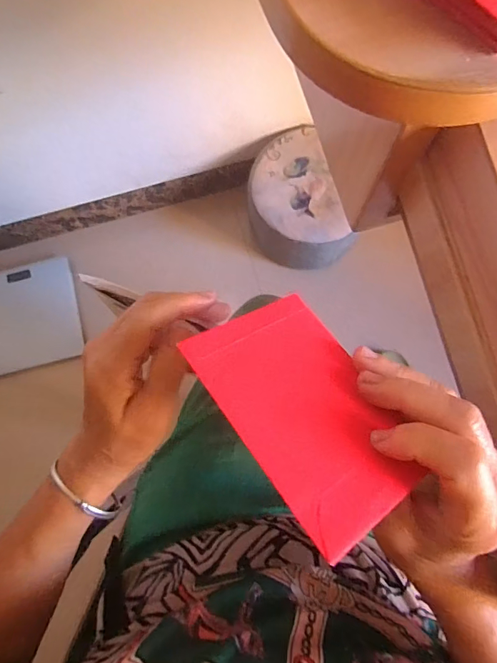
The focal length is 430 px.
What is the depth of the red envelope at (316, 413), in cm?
20.1
